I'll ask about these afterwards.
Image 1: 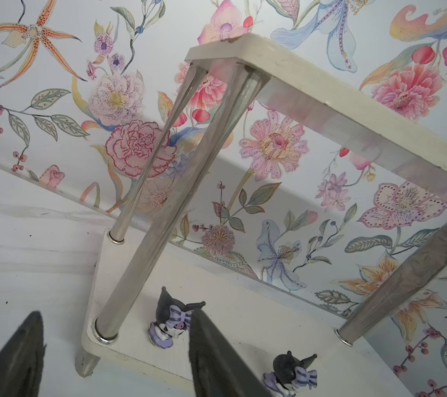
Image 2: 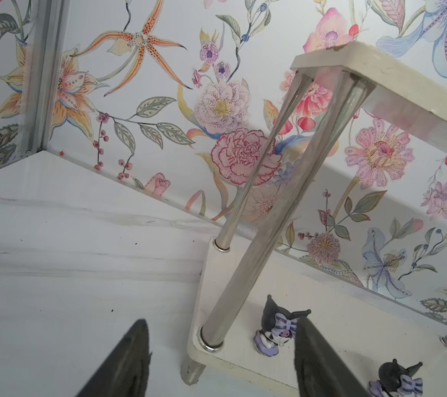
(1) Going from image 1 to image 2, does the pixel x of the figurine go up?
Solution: yes
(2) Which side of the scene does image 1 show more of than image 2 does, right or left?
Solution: right
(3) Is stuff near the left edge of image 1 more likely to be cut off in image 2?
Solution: no
